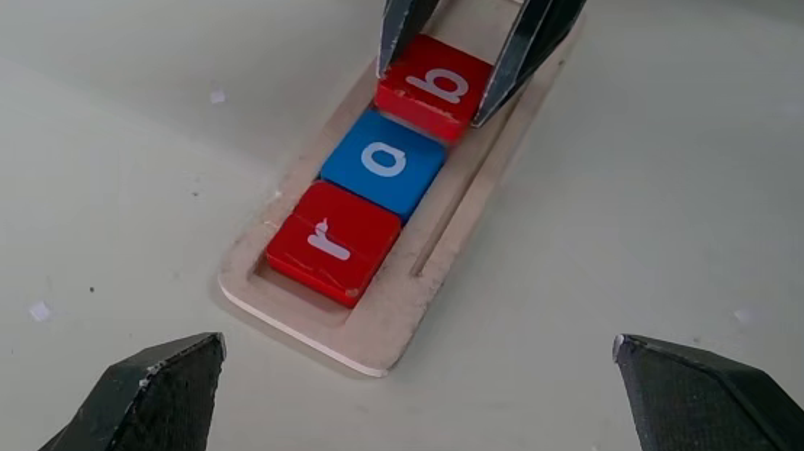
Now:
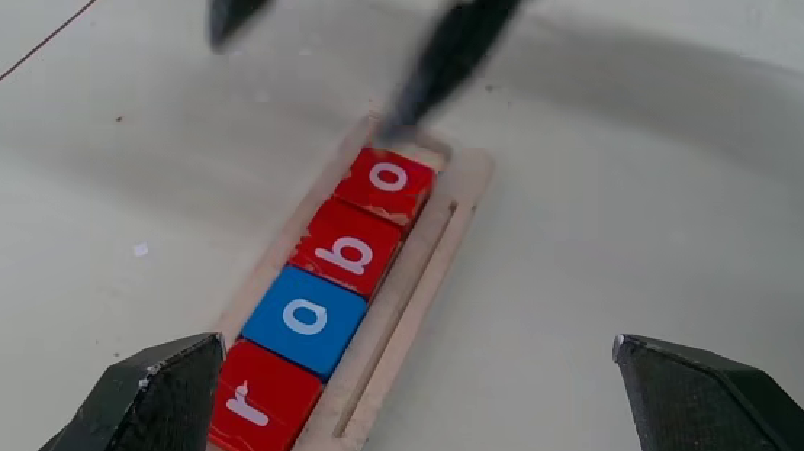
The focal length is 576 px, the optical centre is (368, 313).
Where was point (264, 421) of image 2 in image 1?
[346, 255]
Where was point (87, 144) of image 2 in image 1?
out of view
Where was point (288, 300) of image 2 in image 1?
[366, 143]
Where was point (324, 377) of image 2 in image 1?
[403, 217]
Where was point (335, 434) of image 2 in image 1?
[412, 273]
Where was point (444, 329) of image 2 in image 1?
[526, 181]
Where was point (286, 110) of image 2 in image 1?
out of view
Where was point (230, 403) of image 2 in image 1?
[311, 239]
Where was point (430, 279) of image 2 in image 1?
[513, 129]
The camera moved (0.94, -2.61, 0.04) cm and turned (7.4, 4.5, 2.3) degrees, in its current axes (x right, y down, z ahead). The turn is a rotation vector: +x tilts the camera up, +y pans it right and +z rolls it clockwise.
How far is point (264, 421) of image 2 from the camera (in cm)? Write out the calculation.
Match in image 1: (346, 255)
Lens distortion: small
With the camera's turn undone = (346, 255) rotated by (-7.4, -4.5, -2.3) degrees = (300, 331)
Parallax in y = 331 - 421 = -90 px
Pixels from centre = 331 - 313 = 18 px
Depth = (focal length * move down - pixels from centre * move ahead) / parallax = (576 * (-2.61) - 18 * 0.04) / (-90) = (-1503.36 - 0.72) / (-90) = -1504.08 / (-90) = 16.7 cm
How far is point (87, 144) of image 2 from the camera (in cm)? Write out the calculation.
Match in image 1: out of view, so can't triangulate
Depth ~ 22.4 cm
